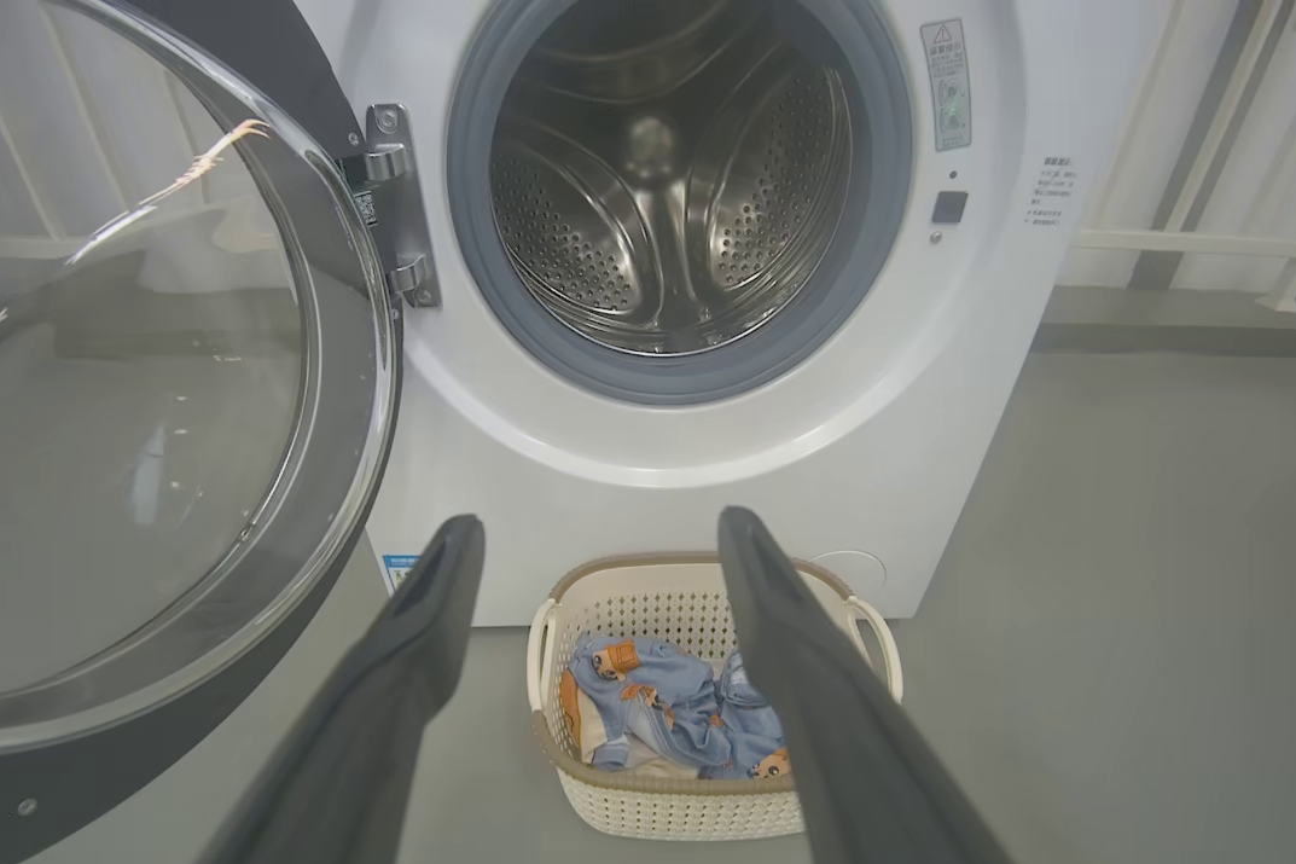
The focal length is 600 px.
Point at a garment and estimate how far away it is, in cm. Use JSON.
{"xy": [646, 684], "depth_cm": 50.6}
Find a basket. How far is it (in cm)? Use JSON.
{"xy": [631, 596], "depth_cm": 58.5}
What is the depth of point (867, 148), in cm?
40.2
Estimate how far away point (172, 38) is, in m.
0.211
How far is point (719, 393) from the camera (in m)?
0.503
